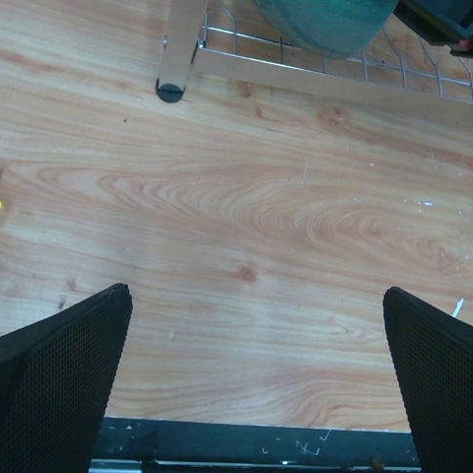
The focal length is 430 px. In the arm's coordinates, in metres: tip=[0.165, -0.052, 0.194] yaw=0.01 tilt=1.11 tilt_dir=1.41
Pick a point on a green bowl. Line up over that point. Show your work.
Green bowl: pixel (331, 27)
Spot straight below the gripper: (179, 312)
Error right in the picture ≈ 0.069 m
Error up in the picture ≈ 0.175 m
Picture right, in the arm's axes = (cos(yaw), sin(yaw)) = (cos(0.01), sin(0.01)) = (1.000, 0.010)
Picture up, in the arm's axes = (-sin(yaw), cos(yaw)) = (-0.010, 1.000)
Move = error right × picture right + error up × picture up = 0.069 × (1.000, 0.010) + 0.175 × (-0.010, 1.000) = (0.067, 0.176) m
Target = tip + move = (0.165, -0.052) + (0.067, 0.176) = (0.232, 0.124) m
Length of the move = √(0.067² + 0.176²) = 0.188 m
Lined up already (within 0.02 m)? 0.188 ≥ 0.02, so no
